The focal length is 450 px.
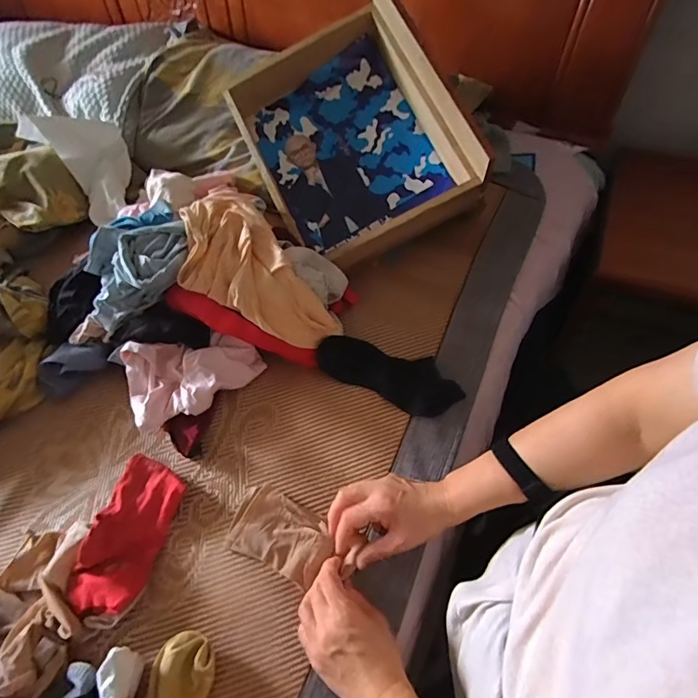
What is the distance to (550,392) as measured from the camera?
95.1cm

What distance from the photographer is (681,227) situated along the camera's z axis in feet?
2.73

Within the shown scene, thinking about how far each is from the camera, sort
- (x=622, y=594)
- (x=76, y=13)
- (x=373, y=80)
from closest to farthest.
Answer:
1. (x=622, y=594)
2. (x=373, y=80)
3. (x=76, y=13)

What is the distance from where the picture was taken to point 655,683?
7.99 inches

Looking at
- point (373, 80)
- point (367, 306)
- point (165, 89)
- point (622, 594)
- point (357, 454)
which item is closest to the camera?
point (622, 594)

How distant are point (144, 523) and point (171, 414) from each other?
13.5 centimetres

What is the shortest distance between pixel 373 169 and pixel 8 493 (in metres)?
0.72

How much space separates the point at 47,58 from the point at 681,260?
4.245 feet

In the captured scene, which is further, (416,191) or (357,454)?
(416,191)

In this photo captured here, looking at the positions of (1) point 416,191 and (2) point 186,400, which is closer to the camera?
(2) point 186,400

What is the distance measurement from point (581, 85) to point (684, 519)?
0.99 m

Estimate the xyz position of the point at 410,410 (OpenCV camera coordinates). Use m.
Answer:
(0.082, 0.082, 0.594)

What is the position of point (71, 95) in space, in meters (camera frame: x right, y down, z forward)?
(-0.566, -0.516, 0.916)

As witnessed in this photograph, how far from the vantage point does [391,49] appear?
2.395 ft

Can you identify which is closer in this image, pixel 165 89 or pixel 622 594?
pixel 622 594

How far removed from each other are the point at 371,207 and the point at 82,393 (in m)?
0.54

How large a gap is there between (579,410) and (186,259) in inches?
19.26

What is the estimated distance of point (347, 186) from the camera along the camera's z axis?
769 mm

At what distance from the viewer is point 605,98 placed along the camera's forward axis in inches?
37.68

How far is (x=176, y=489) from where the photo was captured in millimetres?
524

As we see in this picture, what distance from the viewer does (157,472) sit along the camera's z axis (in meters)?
0.55

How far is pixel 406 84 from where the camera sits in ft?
2.42

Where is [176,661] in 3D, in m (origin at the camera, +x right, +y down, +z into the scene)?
(-0.171, 0.311, 0.435)
